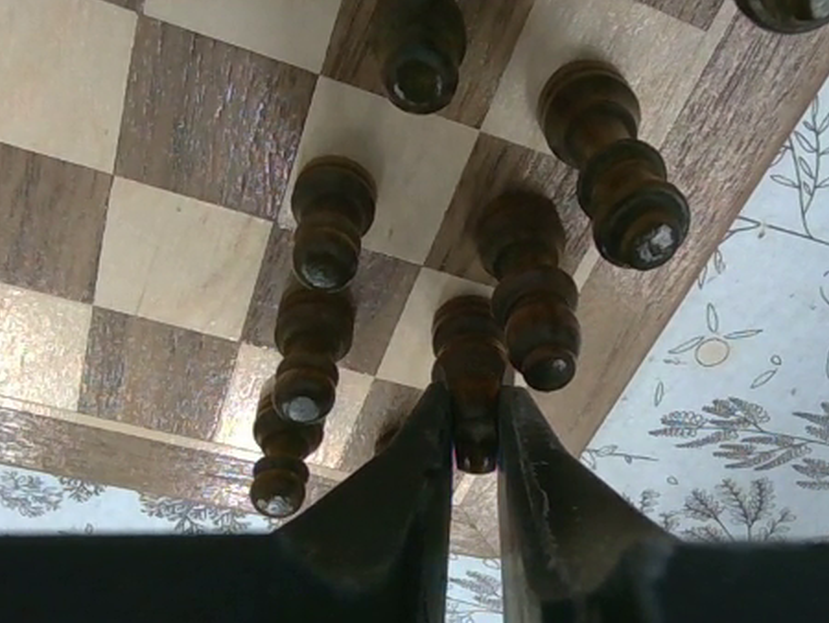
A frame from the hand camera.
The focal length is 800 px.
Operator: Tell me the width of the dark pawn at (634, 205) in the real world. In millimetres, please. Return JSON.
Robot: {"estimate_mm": 11}
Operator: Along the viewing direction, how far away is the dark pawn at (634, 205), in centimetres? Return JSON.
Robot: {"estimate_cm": 10.5}
